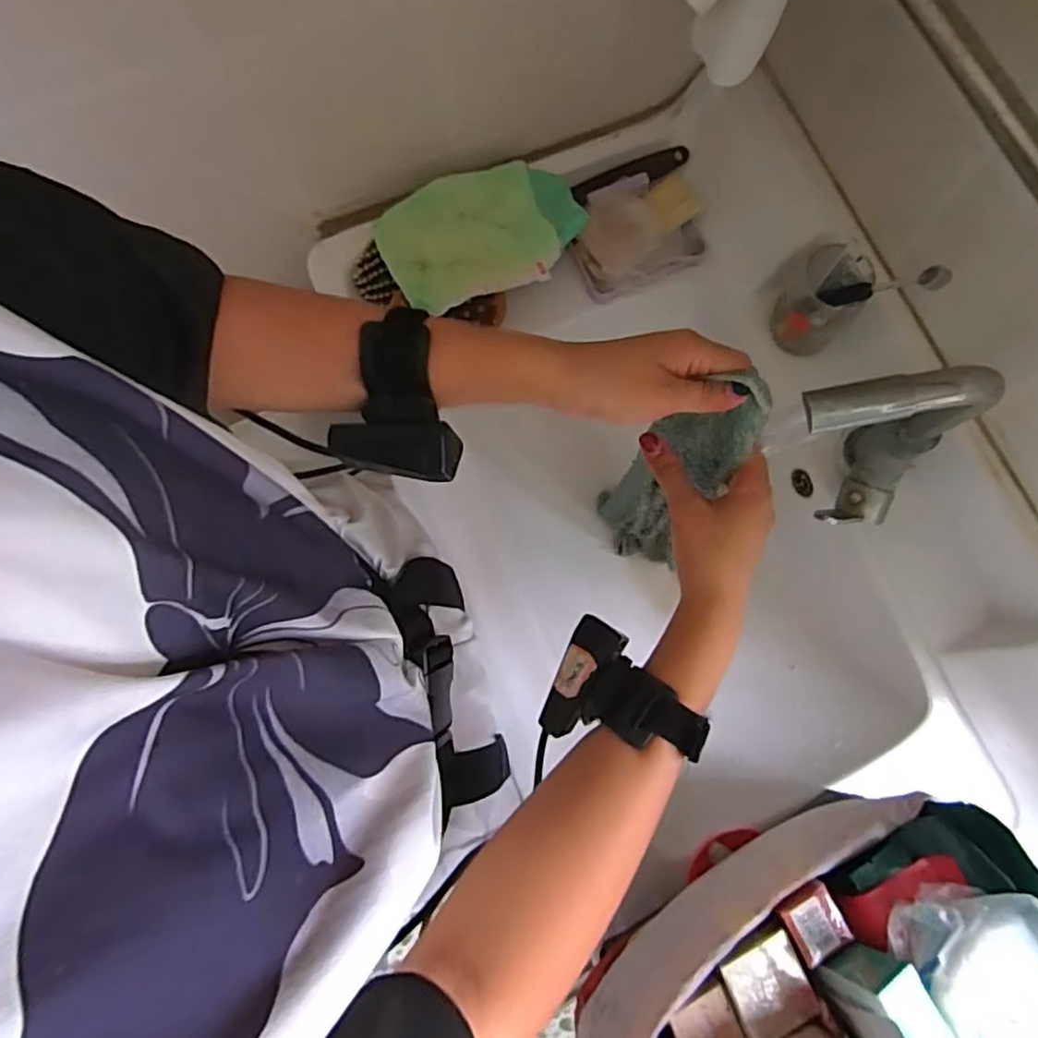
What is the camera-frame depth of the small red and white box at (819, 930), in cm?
35.0
